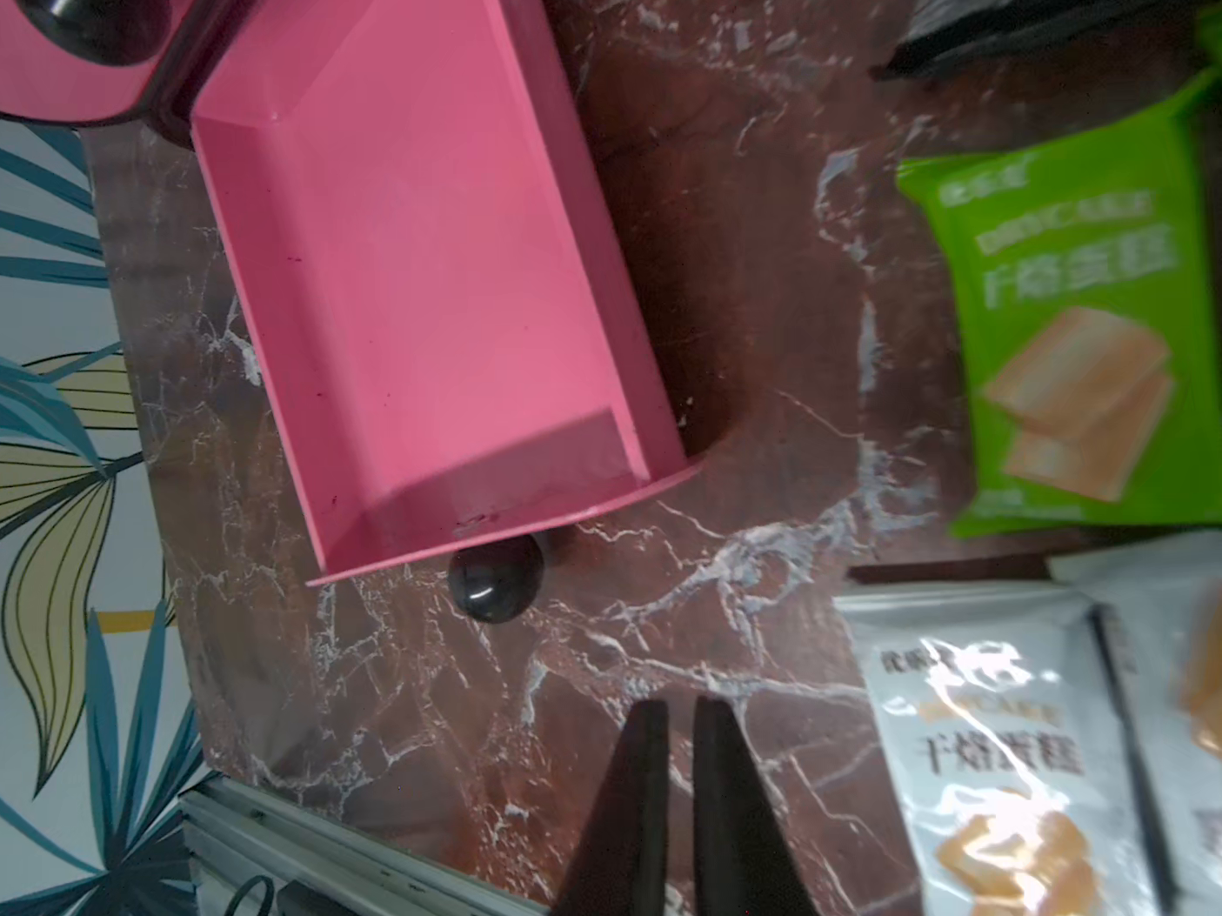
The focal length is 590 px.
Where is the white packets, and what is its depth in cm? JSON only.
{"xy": [984, 767], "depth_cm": 12.2}
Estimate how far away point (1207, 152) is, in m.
0.107
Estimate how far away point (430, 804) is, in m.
0.279
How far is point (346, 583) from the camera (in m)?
0.302
